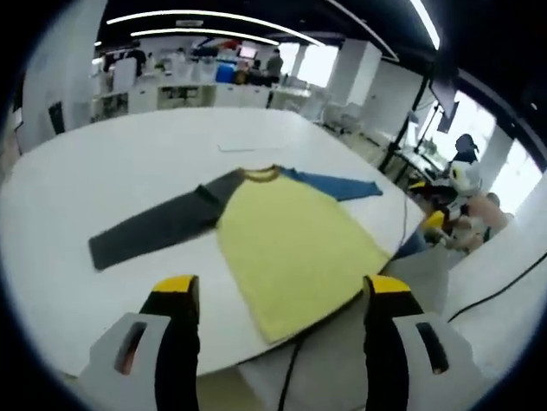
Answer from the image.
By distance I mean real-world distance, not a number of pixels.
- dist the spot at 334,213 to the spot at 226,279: 33.7 centimetres
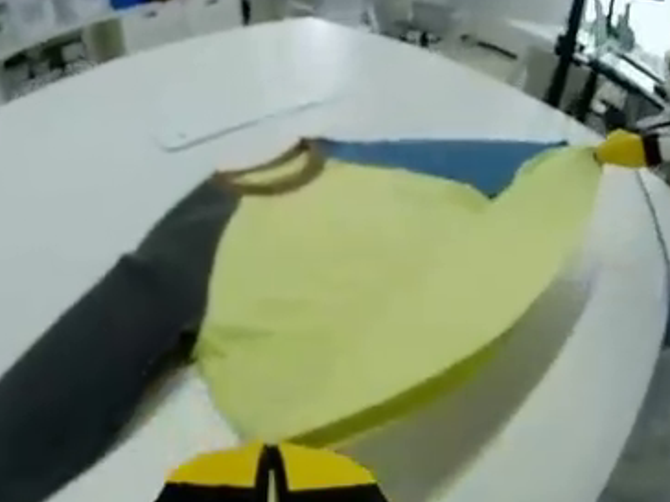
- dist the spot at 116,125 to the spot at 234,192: 30.0 centimetres
